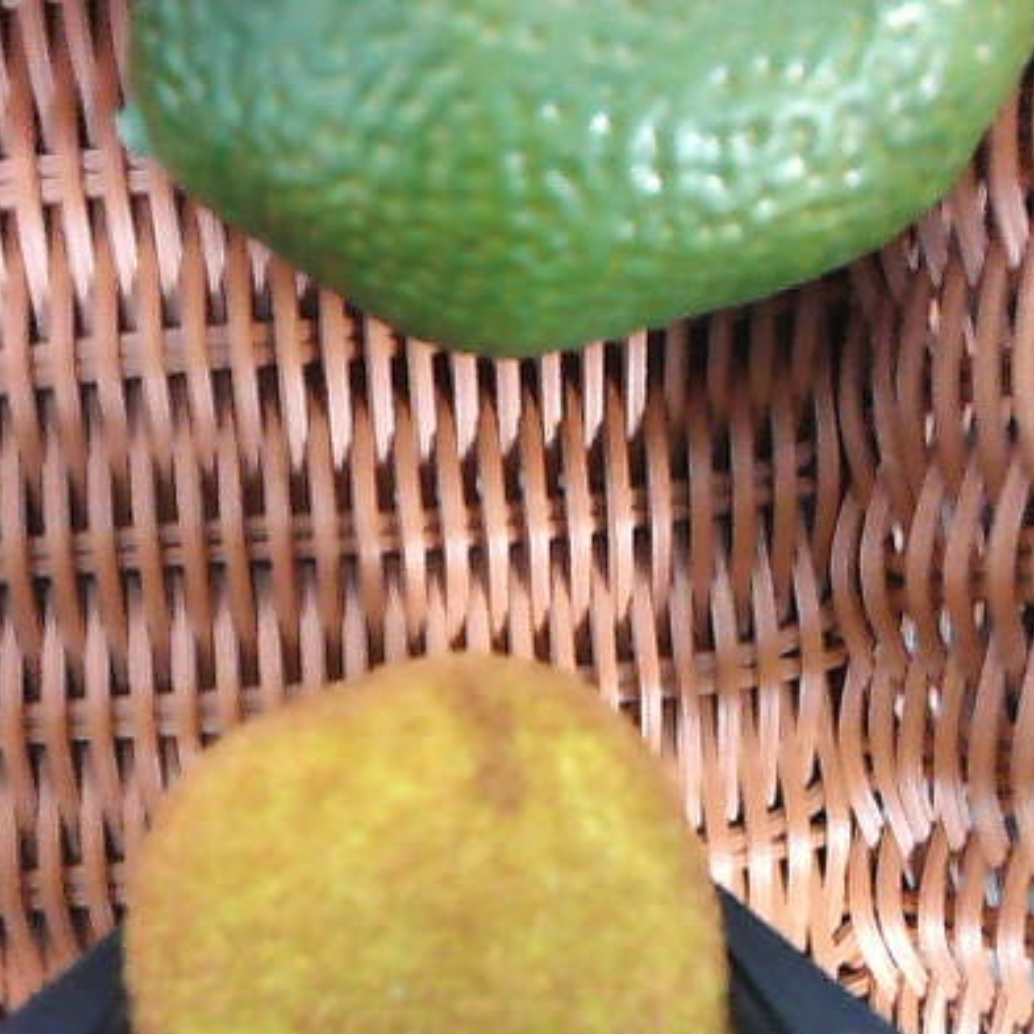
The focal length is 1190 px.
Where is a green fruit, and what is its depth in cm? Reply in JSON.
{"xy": [577, 130], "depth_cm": 10.0}
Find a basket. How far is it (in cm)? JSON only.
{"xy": [369, 527], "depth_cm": 15.1}
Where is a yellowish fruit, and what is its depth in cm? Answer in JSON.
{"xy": [422, 974], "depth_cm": 8.6}
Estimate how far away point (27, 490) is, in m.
0.152
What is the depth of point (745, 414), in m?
0.149
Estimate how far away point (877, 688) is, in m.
0.145
